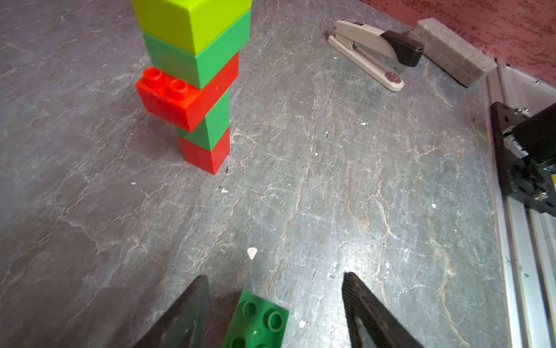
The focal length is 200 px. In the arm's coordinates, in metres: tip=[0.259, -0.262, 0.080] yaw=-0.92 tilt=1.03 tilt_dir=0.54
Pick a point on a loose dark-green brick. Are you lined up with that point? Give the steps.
Loose dark-green brick: pixel (259, 319)
Where the gripper would land if lowered straight down: (260, 289)
Offset right in the picture ≈ -0.004 m
Offset up in the picture ≈ -0.016 m
Picture right, in the arm's axes = (cos(yaw), sin(yaw)) = (cos(-0.92), sin(-0.92)) = (0.606, -0.796)
Picture up, in the arm's axes = (-sin(yaw), cos(yaw)) = (0.796, 0.606)
Move = offset right × picture right + offset up × picture up = -0.004 × (0.606, -0.796) + (-0.016) × (0.796, 0.606) = (-0.015, -0.007) m
Goal = tip + move = (0.259, -0.262) + (-0.015, -0.007) = (0.244, -0.269) m
Length of the move = √((-0.015)² + (-0.007)²) = 0.017 m
Lined up (within 0.02 m)? 0.017 < 0.02, so yes
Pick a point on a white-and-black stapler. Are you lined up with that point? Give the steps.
White-and-black stapler: pixel (376, 52)
Where the gripper would land if lowered straight down: (260, 289)
Offset right in the picture ≈ 0.174 m
Offset up in the picture ≈ 0.313 m
Picture right, in the arm's axes = (cos(yaw), sin(yaw)) = (cos(-0.92), sin(-0.92)) = (0.606, -0.796)
Picture up, in the arm's axes = (-sin(yaw), cos(yaw)) = (0.796, 0.606)
Move = offset right × picture right + offset up × picture up = 0.174 × (0.606, -0.796) + 0.313 × (0.796, 0.606) = (0.355, 0.051) m
Goal = tip + move = (0.259, -0.262) + (0.355, 0.051) = (0.614, -0.211) m
Length of the move = √(0.355² + 0.051²) = 0.359 m
Lined up (within 0.02 m)? 0.359 ≥ 0.02, so no
